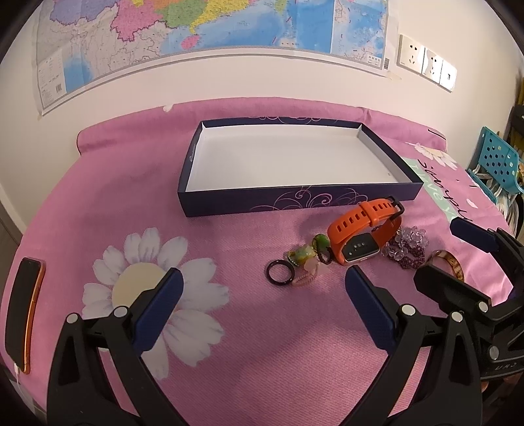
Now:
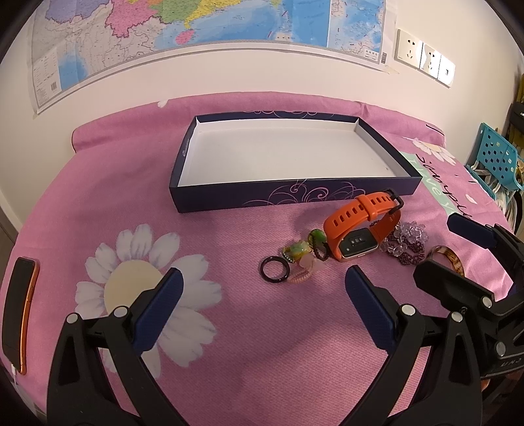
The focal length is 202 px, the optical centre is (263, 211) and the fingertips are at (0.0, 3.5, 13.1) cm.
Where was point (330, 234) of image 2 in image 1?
[334, 239]
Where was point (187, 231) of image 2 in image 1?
[194, 236]
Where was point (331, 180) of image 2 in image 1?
[335, 186]
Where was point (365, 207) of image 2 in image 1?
[368, 213]
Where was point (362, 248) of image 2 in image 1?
[364, 252]
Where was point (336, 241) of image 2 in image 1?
[339, 246]
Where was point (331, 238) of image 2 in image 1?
[334, 243]
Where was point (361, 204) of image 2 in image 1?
[363, 210]
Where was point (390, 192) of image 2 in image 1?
[391, 199]
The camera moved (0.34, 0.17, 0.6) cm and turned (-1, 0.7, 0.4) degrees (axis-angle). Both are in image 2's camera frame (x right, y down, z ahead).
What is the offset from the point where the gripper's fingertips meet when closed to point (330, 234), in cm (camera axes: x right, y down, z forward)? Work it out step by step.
Same point in image 1: (334, 239)
Lens distortion: small
Without the rotation = (334, 239) rotated by (1, -0.7, -0.4) degrees = (331, 235)
Parallax in x = 331 - 330 = 1 px, too small to triangulate
Estimated depth ~ 13.1 cm
Right of the camera ~ 4.5 cm
Down from the camera ~ 1.5 cm
From the fingertips = (right, down, depth) - fingertips = (4.5, 1.5, 13.1) - (0.0, 3.5, 13.1) = (4.5, -2.0, 0.0) cm
Between the fingers? no
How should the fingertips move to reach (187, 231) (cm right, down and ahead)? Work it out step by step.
Same point in image 1: (194, 236)
Lens distortion: small
Without the rotation = (194, 236) rotated by (1, -0.7, -0.4) degrees = (192, 233)
Parallax in x = 192 - 187 = 5 px, too small to triangulate
Estimated depth ~ 17.2 cm
Right of the camera ~ -6.9 cm
Down from the camera ~ 1.8 cm
From the fingertips = (right, down, depth) - fingertips = (-6.9, 1.8, 17.2) - (0.0, 3.5, 13.1) = (-6.9, -1.7, 4.1) cm
Between the fingers? no
